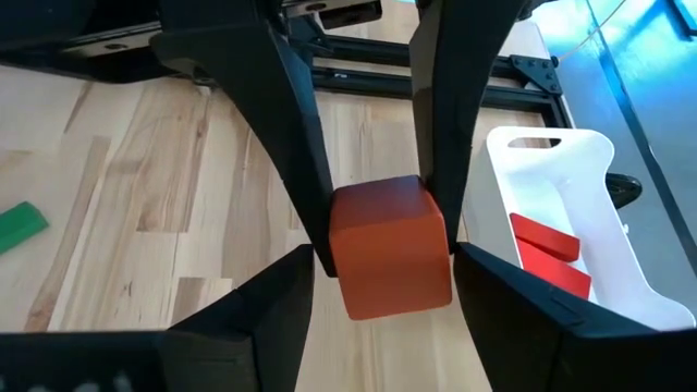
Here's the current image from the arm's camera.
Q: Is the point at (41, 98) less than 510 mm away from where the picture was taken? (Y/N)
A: Y
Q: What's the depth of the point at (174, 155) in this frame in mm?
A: ~350 mm
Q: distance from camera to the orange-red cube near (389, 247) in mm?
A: ~103 mm
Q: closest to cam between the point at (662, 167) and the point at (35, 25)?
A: The point at (35, 25)
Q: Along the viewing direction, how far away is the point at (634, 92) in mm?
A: ~1989 mm
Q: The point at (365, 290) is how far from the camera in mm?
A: ~108 mm
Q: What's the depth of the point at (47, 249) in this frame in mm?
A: ~292 mm
